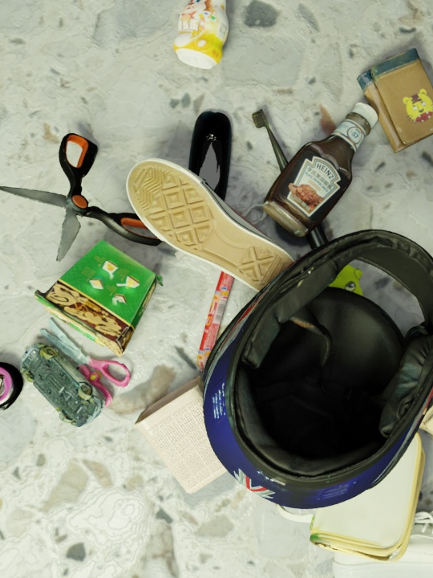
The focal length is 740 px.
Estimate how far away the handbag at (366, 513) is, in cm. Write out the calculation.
Edges: (310, 541), (424, 454)
True span across the line of sight ≈ 18.1 cm
Span in pixels = √((424 - 310)² + (541 - 454)²) = 143 px
Depth = focal length · true span / span in pixels = 740 · 18.1 / 143 = 93.7 cm
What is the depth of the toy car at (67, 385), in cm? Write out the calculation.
Edges: (28, 348), (93, 419)
True span across the line of sight ≈ 12.1 cm
Span in pixels = √((93 - 28)² + (419 - 348)²) = 96 px
Depth = focal length · true span / span in pixels = 740 · 12.1 / 96 = 93.3 cm
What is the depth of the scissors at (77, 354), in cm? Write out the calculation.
Edges: (50, 319), (114, 390)
True span across the line of sight ≈ 12.3 cm
Span in pixels = √((114 - 50)² + (390 - 319)²) = 96 px
Depth = focal length · true span / span in pixels = 740 · 12.3 / 96 = 94.8 cm
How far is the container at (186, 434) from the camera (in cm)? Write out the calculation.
Edges: (164, 396), (218, 477)
True span across the line of sight ≈ 12.2 cm
Span in pixels = √((218 - 164)² + (477 - 396)²) = 97 px
Depth = focal length · true span / span in pixels = 740 · 12.2 / 97 = 93.1 cm
